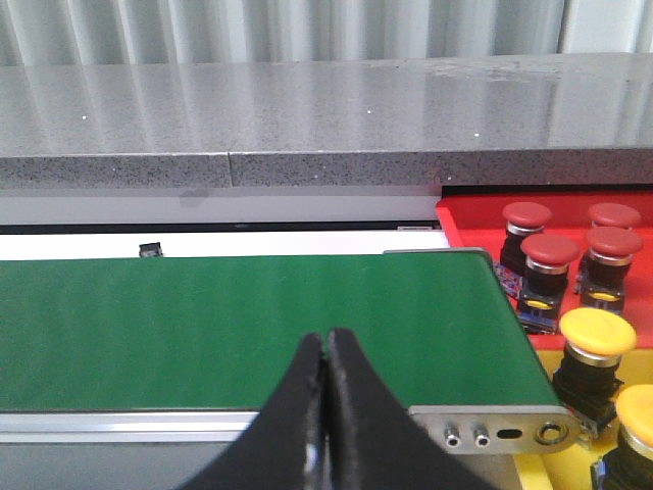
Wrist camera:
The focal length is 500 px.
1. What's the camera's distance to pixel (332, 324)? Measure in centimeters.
30.4 cm.
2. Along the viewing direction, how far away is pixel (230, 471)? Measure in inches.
2.5 in.
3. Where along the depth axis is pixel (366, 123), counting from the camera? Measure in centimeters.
59.3 cm.
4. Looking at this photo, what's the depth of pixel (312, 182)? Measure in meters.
0.527 m.
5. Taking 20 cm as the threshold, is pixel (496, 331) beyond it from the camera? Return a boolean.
True
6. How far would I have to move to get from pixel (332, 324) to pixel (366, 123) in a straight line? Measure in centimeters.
34.7 cm.
